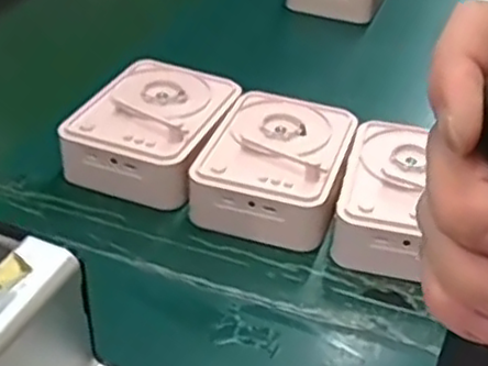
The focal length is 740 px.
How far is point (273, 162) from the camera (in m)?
0.524
